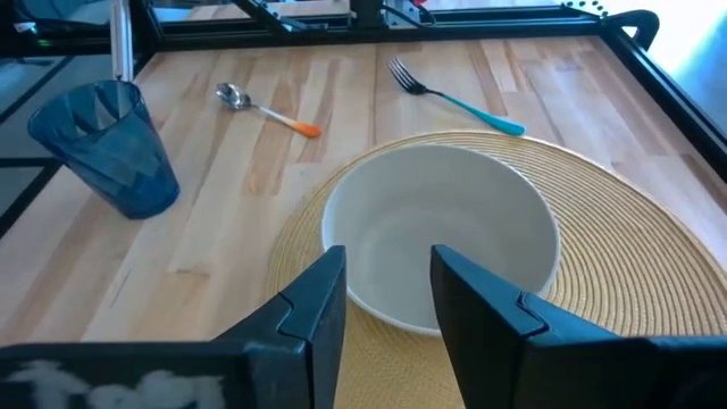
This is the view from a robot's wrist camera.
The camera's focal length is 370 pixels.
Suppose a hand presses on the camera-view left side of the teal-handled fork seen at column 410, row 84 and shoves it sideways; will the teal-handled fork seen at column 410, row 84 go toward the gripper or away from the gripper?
away from the gripper
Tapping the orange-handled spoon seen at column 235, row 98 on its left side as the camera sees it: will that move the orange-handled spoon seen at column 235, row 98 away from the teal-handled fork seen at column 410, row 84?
no
